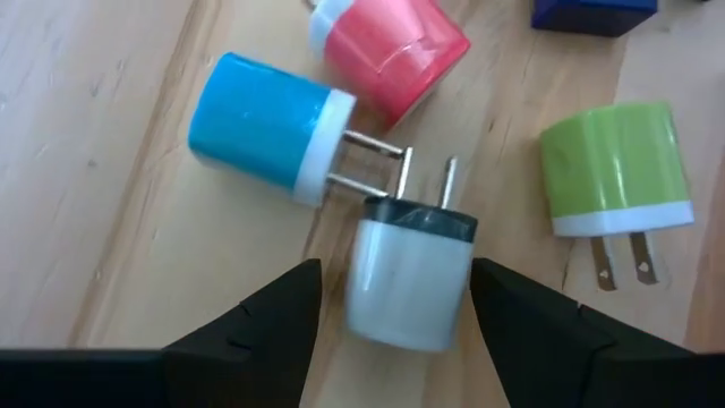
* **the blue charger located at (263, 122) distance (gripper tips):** 6 centimetres
